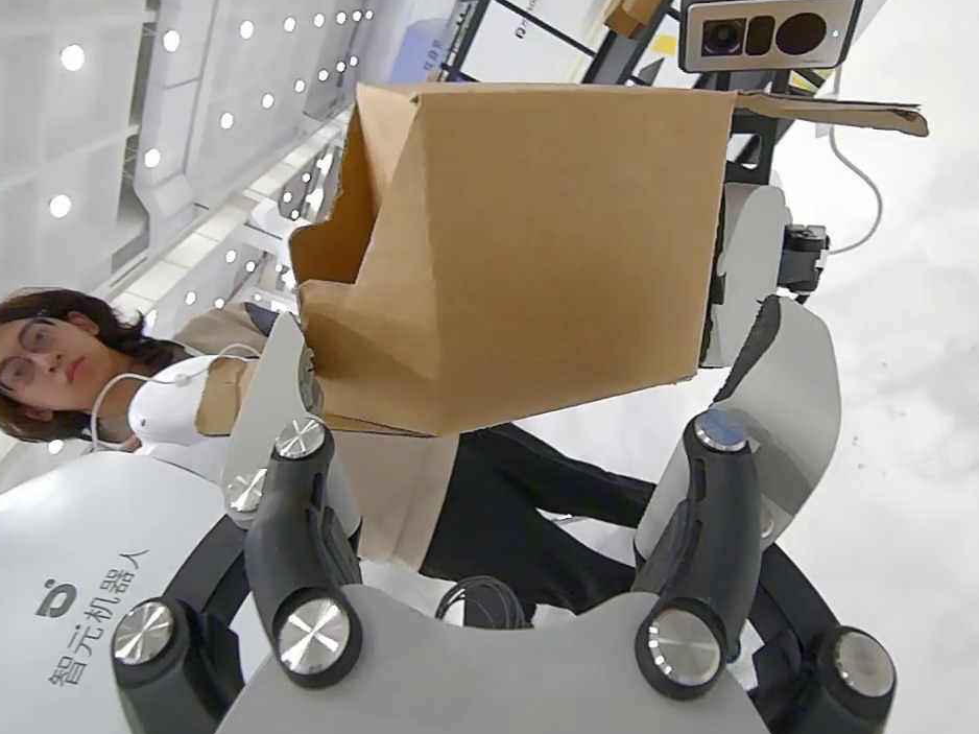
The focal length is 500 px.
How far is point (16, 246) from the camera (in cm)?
353.0
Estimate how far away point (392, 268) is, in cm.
11.9
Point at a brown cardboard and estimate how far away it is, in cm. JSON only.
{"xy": [512, 254], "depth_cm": 12.1}
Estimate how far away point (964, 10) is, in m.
0.430
